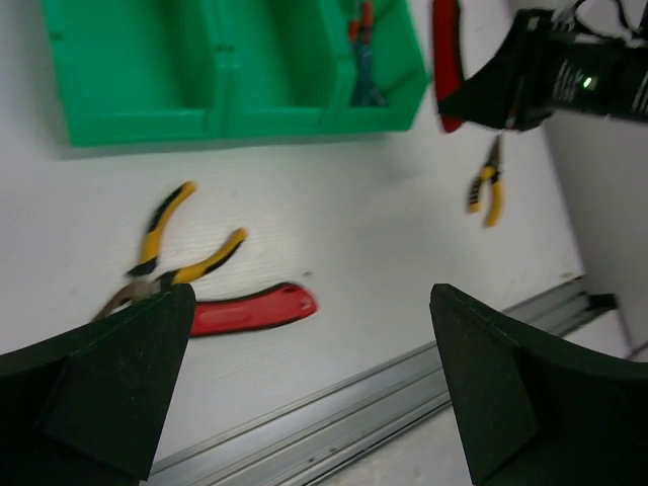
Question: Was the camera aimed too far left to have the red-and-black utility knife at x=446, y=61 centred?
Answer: yes

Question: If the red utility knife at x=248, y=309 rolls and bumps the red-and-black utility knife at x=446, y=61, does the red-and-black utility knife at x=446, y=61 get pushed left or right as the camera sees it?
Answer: right

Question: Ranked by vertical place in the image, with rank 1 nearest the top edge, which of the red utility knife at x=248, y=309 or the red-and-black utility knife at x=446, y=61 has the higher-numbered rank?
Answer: the red utility knife

